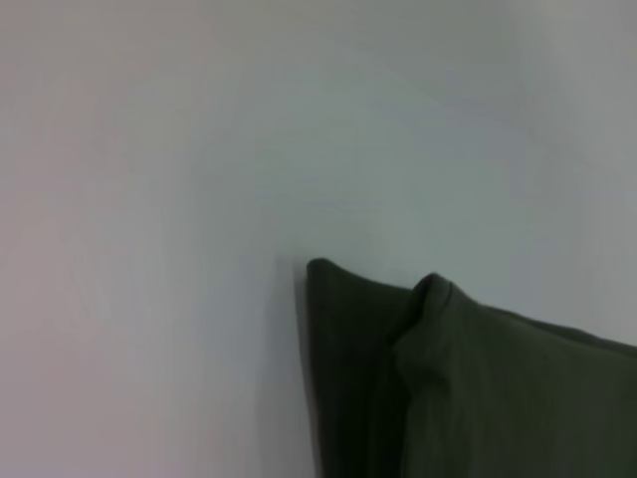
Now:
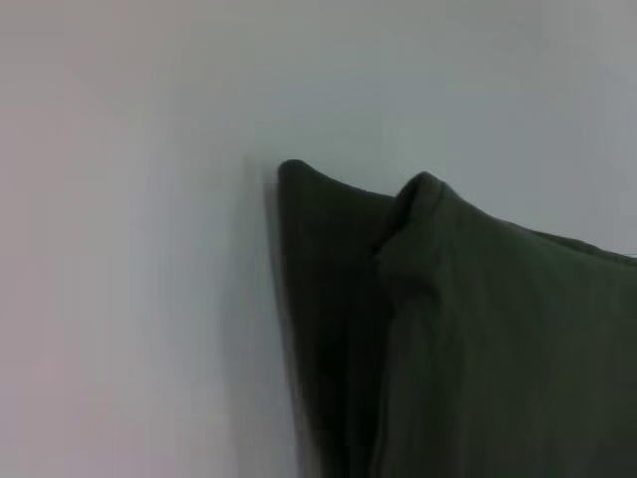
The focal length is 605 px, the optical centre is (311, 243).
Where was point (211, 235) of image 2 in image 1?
[249, 325]
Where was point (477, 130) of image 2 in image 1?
[481, 225]
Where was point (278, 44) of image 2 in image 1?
[306, 152]
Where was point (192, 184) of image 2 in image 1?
[233, 280]
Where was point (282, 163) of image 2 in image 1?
[310, 261]
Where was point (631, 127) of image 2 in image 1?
[625, 218]
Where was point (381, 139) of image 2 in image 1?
[395, 235]
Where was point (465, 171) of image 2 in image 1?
[470, 263]
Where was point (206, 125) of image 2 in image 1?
[245, 227]
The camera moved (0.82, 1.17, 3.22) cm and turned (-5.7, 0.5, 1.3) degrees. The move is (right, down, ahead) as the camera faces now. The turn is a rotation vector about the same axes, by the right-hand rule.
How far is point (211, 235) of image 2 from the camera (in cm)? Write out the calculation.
In image 1: (249, 325)
Lens distortion: small
Corrected for the turn = (249, 325) rotated by (5.7, -0.5, -1.3) degrees = (245, 266)
Disparity in x = 245 − 211 = 34 px
Pixels from centre = 245 − 311 = -66 px
Depth = (focal length × move right − pixels from centre × move ahead) / disparity = (605 × 0.82 − (-66) × 3.22) / 34 = (496.1 − (-212.52)) / 34 = 708.62 / 34 = 20.8 cm
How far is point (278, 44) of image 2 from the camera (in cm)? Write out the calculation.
In image 1: (306, 152)
Lens distortion: small
Corrected for the turn = (306, 152) rotated by (5.7, -0.5, -1.3) degrees = (298, 89)
Disparity in y = 89 − 44 = 45 px
Pixels from centre = 89 − 243 = -154 px
Depth = (focal length × move down − pixels from centre × move ahead) / disparity = (605 × 1.17 − (-154) × 3.22) / 45 = (707.85 − (-495.88)) / 45 = 1203.73 / 45 = 26.7 cm
